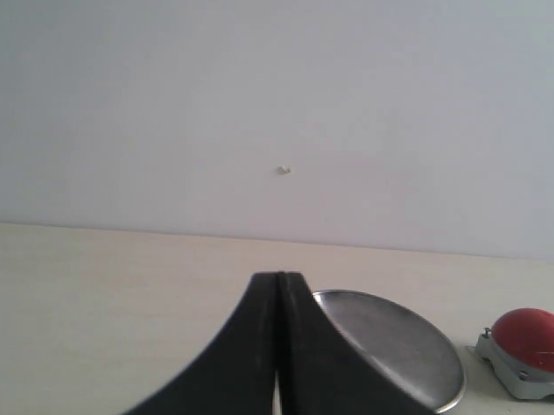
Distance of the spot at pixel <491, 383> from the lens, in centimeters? Maybe 48.3 cm.
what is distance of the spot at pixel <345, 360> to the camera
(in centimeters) Approximately 7.7 cm.
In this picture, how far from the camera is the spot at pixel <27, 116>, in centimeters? About 59.7 cm.
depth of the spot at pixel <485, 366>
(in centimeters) The camera is 50.8 cm from the spot at pixel <485, 366>.
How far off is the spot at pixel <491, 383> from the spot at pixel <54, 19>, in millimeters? approx 675 mm
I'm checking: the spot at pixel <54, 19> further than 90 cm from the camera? No
